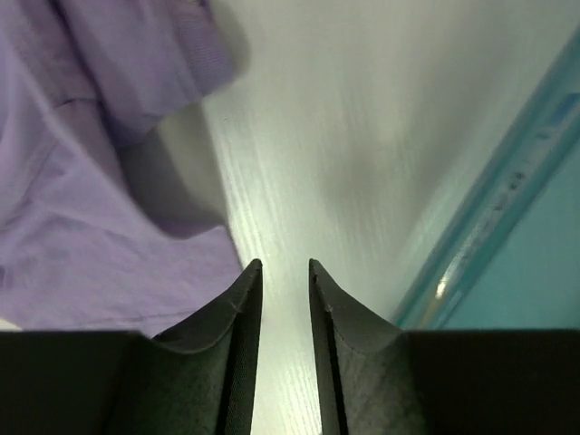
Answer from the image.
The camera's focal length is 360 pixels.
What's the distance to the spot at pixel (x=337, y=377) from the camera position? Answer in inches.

2.6 inches

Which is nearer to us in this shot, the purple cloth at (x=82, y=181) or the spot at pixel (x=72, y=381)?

the spot at pixel (x=72, y=381)

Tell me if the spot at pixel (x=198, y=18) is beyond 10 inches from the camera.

no

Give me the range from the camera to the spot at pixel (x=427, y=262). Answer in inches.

7.7 inches

